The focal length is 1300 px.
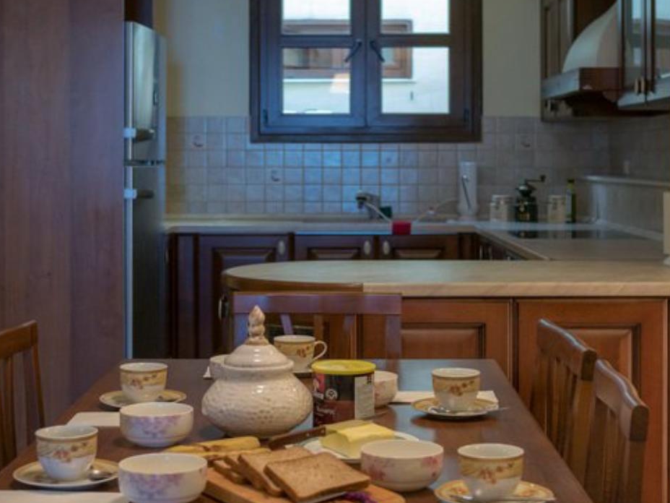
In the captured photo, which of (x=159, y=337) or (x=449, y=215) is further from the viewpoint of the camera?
(x=449, y=215)

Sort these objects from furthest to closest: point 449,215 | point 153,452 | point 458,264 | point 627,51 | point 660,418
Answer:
1. point 449,215
2. point 627,51
3. point 458,264
4. point 660,418
5. point 153,452

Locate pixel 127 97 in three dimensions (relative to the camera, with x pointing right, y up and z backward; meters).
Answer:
(-0.84, 0.62, -5.23)

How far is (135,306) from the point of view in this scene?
5.40 m

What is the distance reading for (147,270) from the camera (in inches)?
227

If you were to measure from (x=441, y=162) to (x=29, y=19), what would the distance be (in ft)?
9.01

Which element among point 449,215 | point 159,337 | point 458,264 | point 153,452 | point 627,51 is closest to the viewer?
point 153,452

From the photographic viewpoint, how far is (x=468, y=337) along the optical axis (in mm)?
3720

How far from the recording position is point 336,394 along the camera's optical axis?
7.28 feet

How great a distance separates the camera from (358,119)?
23.2ft

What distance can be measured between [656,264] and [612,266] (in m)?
0.19

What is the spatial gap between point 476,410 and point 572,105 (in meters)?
4.35

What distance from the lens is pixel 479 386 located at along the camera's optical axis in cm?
245

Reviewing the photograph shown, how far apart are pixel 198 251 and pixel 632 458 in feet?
16.1

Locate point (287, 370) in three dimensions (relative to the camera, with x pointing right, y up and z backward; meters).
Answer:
(-0.08, -0.19, -2.07)

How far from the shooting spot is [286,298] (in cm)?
302

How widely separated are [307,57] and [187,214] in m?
1.09

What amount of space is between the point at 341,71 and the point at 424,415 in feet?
16.3

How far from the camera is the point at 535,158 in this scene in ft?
23.6

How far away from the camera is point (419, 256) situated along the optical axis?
21.6 feet

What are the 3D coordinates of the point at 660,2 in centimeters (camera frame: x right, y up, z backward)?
(114, 87, -462)

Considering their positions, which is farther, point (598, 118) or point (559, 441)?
point (598, 118)

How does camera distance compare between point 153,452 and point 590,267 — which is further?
point 590,267
